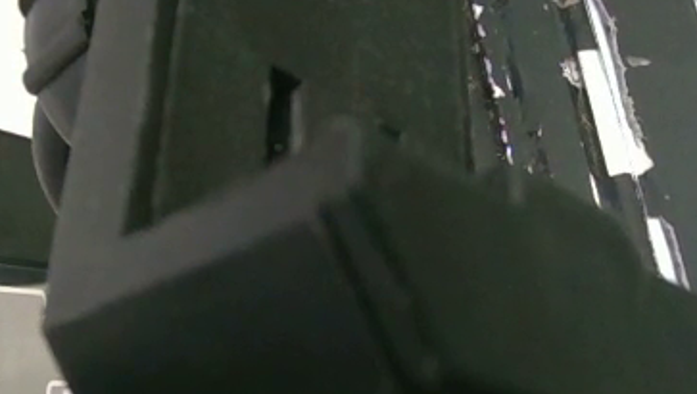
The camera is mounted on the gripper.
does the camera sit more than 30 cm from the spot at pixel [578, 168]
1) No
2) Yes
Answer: 2) Yes
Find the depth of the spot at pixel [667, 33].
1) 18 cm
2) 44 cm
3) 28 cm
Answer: 2) 44 cm
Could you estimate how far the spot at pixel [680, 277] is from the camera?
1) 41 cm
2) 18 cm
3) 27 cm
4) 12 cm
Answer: 1) 41 cm
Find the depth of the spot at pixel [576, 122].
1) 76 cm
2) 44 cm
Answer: 2) 44 cm
